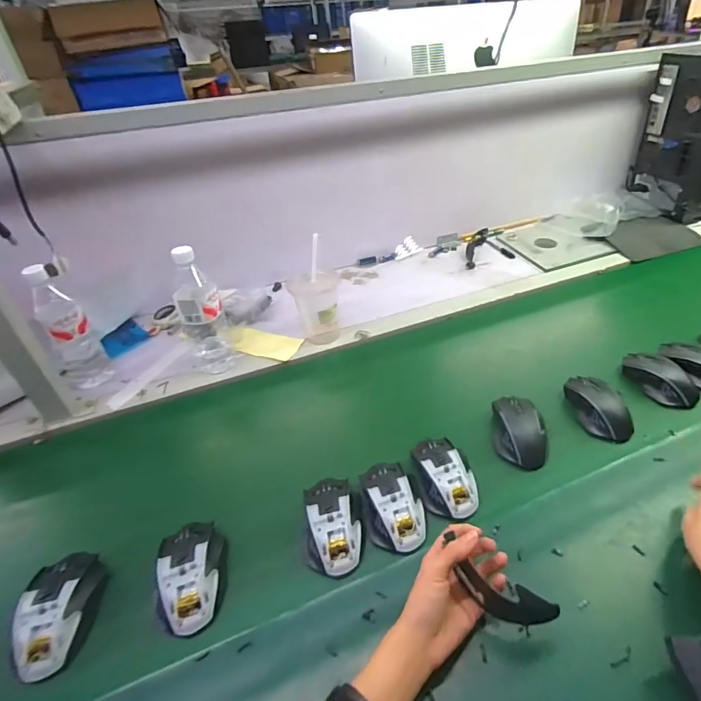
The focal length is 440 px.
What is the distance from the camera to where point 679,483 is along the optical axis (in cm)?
55.2

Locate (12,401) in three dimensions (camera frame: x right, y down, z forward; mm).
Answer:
(-606, 84, 885)

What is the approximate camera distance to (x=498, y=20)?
38.85 inches

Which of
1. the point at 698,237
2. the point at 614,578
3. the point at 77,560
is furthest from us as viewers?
the point at 698,237

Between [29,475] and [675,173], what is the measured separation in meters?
1.49

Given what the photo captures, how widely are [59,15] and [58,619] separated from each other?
268.9cm

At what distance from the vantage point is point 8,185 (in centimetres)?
51.2

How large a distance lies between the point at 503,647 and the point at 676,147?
1166 mm

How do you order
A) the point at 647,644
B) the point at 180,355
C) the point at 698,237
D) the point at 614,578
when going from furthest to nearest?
the point at 698,237 > the point at 180,355 > the point at 614,578 > the point at 647,644

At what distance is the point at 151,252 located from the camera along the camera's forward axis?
0.91 meters

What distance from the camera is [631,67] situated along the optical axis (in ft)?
3.23

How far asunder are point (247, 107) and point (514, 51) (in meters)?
0.68

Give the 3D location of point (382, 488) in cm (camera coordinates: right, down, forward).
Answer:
(4.4, 16.9, 58.1)

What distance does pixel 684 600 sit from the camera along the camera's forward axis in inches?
18.30

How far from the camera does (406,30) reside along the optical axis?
3.140 feet

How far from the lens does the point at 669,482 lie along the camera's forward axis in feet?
1.83

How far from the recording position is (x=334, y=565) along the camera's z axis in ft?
1.78

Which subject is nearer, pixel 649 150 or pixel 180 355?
pixel 180 355

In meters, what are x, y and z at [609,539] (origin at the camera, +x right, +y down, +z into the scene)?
(0.308, 0.219, 0.521)

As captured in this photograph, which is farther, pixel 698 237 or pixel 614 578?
pixel 698 237

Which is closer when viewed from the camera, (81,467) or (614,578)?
(614,578)

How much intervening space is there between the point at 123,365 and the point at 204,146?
488 millimetres

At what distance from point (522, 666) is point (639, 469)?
0.968ft
